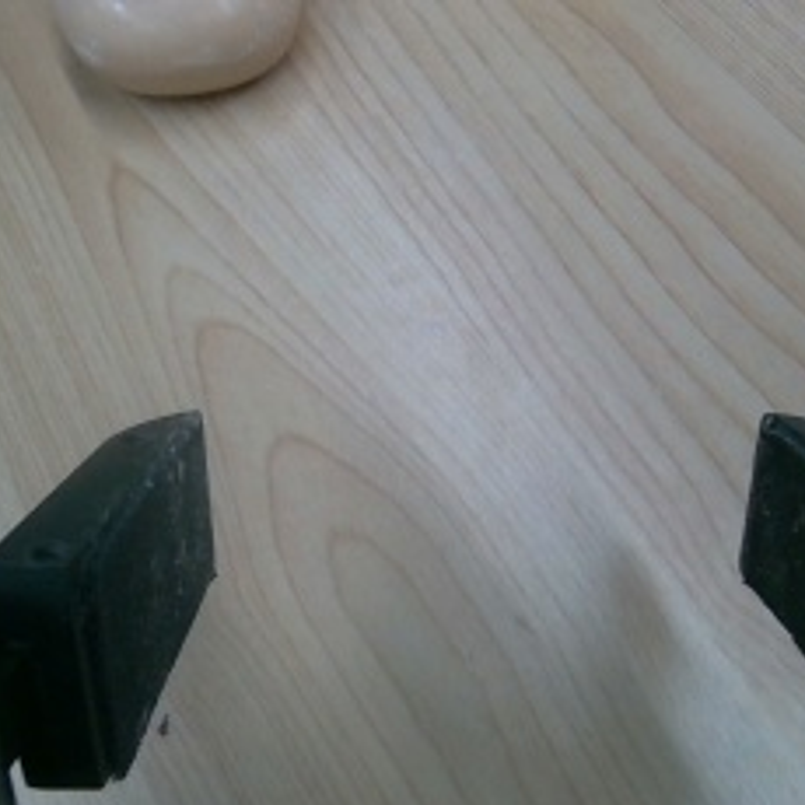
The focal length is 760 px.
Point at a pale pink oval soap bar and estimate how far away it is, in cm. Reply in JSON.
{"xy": [169, 47], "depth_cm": 16.1}
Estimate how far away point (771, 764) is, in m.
0.12
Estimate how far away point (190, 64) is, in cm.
16.4
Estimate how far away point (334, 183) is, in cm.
16.5
